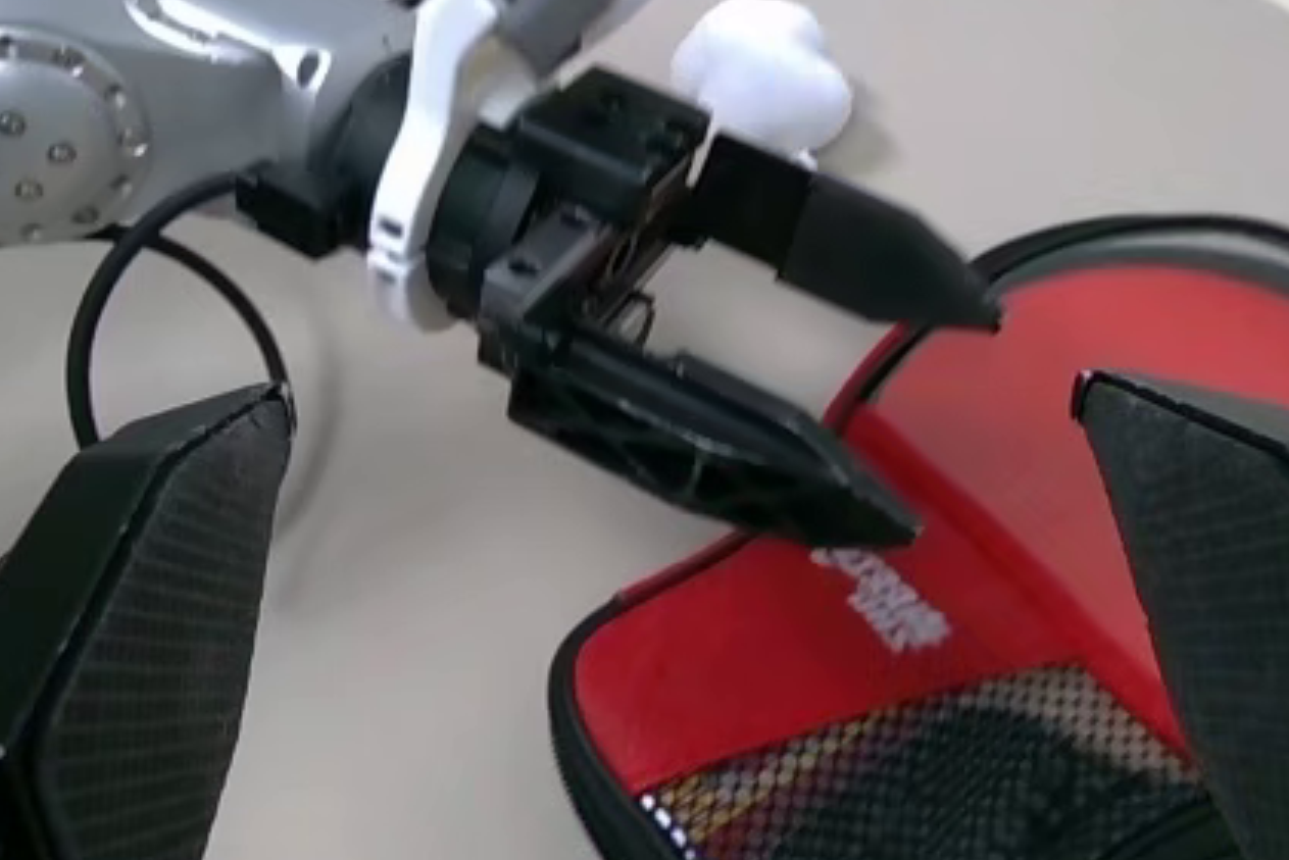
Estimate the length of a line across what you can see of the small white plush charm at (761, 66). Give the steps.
True size ≈ 6.1 cm
Opposite edges: (705, 15), (836, 135)
Size in pixels = √((836 - 705)² + (135 - 15)²) = 178 px
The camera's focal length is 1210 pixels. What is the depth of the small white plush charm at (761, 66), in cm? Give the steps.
Distance = focal length · true size / size in pixels = 1210 · 6.1 / 178 = 41.5 cm
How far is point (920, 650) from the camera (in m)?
0.28
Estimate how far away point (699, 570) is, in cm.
29.8
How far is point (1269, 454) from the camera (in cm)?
7.8
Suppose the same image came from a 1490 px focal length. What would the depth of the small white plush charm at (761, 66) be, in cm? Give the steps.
Distance = focal length · true size / size in pixels = 1490 · 6.1 / 178 = 51.1 cm
